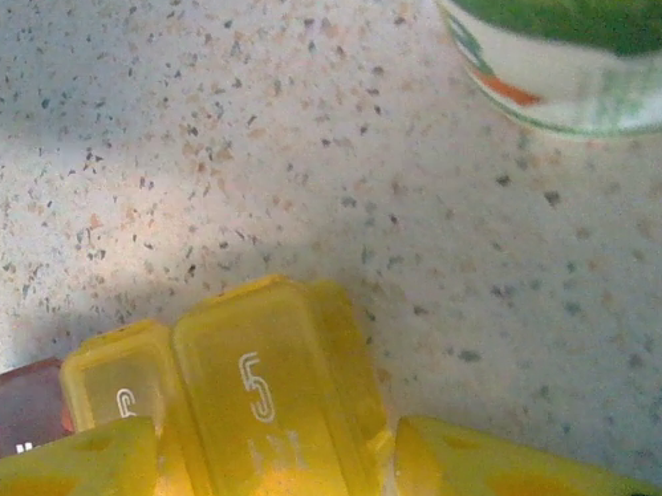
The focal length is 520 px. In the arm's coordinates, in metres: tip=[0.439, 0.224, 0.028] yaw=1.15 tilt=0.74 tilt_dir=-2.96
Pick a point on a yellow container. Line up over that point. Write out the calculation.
Yellow container: pixel (271, 354)
Going straight down, the gripper lands at: (276, 443)
Offset right in the image ≈ 0.004 m
Offset up in the image ≈ 0.017 m
Image right, in the arm's axes = (cos(yaw), sin(yaw)) = (cos(1.15), sin(1.15)) = (0.408, 0.913)
Image up, in the arm's axes = (-sin(yaw), cos(yaw)) = (-0.913, 0.408)
Move = offset right × image right + offset up × image up = 0.004 × (0.408, 0.913) + 0.017 × (-0.913, 0.408) = (-0.014, 0.011) m
Goal = tip + move = (0.439, 0.224) + (-0.014, 0.011) = (0.425, 0.235) m
Distance to move = √((-0.014)² + 0.011²) = 0.018 m
Lined up before moving (within 0.02 m)? 0.018 < 0.02, so yes
